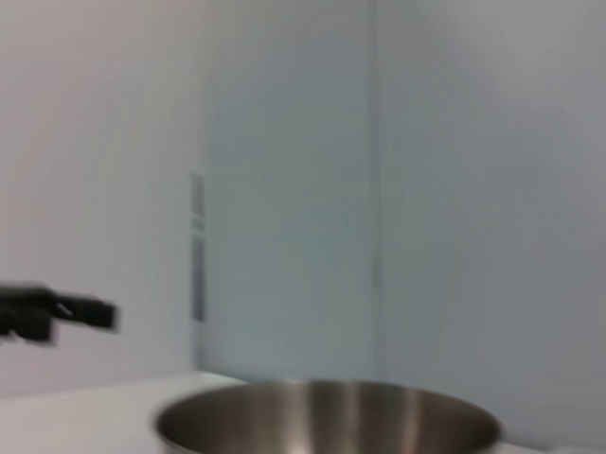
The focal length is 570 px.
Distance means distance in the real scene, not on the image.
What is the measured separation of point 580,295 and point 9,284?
0.725m

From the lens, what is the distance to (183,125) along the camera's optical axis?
1025 millimetres

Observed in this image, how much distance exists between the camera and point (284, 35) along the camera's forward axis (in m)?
0.899

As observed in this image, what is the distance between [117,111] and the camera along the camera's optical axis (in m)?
0.931

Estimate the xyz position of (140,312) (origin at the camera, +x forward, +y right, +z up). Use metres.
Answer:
(0.954, -0.280, -0.140)

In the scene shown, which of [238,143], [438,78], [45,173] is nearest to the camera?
[438,78]

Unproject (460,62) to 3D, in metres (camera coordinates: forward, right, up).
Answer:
(0.688, 0.180, 0.197)

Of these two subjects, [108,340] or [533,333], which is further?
[108,340]

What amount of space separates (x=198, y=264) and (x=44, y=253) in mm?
277

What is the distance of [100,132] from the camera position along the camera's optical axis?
91.0 cm

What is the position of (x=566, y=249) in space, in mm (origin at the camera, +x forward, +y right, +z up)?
(603, 268, -22)

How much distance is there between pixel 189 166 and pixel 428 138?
1.580 feet

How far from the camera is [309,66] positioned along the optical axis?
0.863 m

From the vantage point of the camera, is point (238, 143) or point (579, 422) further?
point (238, 143)

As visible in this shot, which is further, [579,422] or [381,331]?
[381,331]

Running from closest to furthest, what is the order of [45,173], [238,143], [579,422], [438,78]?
[579,422]
[438,78]
[45,173]
[238,143]

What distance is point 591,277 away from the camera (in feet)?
1.924

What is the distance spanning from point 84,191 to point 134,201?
0.086 m

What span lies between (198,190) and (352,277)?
38.4cm

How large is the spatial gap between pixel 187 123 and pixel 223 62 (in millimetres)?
126

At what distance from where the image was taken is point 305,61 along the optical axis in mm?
868

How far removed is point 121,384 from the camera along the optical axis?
90.1cm

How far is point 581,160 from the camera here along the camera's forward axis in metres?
0.592
